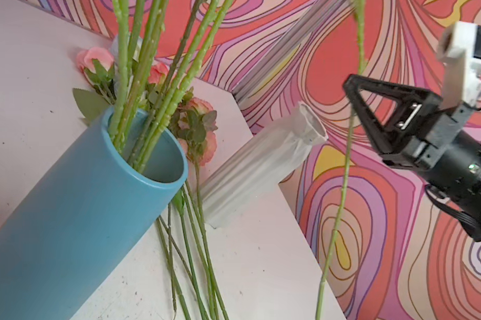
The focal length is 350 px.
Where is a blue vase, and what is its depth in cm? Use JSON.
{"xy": [91, 206], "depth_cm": 23.2}
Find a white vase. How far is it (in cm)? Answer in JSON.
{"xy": [277, 149], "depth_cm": 52.0}
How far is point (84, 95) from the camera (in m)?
0.55
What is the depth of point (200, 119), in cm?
65.5
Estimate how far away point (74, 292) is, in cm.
28.3
